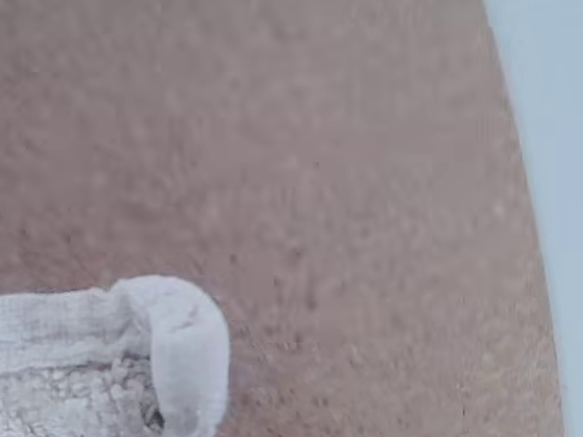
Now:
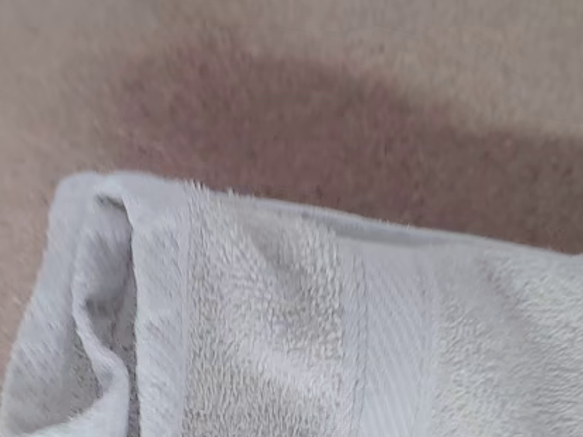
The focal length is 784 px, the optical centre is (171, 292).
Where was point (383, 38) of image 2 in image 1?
out of view
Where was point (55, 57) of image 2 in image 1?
out of view
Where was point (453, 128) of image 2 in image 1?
out of view
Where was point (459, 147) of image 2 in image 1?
out of view
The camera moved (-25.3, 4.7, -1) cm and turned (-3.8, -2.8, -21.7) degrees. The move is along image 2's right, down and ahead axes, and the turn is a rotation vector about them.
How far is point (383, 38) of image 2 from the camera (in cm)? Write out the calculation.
In image 1: out of view, so can't triangulate
Estimated depth ≈ 20.4 cm
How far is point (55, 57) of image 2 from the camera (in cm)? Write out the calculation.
In image 1: out of view, so can't triangulate
Estimated depth ≈ 22.1 cm
